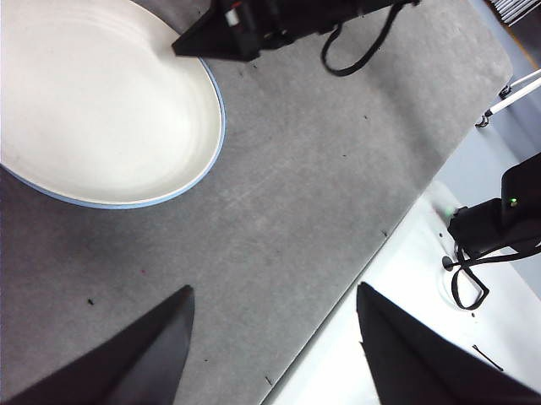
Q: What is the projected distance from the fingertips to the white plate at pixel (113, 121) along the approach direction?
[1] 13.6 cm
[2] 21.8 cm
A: [2]
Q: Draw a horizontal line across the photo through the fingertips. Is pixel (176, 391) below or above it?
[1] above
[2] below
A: [2]
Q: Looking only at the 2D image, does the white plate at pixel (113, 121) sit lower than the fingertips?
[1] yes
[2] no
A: [2]
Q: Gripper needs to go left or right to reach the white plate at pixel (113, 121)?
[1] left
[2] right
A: [1]
